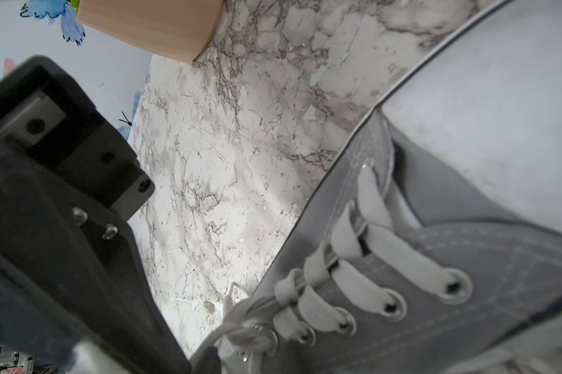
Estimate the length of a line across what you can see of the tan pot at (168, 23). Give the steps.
Physical size ≈ 12.6 cm
Edges: (92, 27), (215, 27)
Apparent size = 215 − 92 = 123 px
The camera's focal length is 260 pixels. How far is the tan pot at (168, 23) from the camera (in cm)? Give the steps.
Depth = focal length × physical size ÷ apparent size = 260 × 12.6 ÷ 123 = 26.6 cm
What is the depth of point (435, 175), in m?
0.074
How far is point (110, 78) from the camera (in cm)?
53.7
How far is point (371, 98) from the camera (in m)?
0.137
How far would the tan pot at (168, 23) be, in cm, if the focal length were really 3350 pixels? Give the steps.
Depth = focal length × physical size ÷ apparent size = 3350 × 12.6 ÷ 123 = 343.2 cm
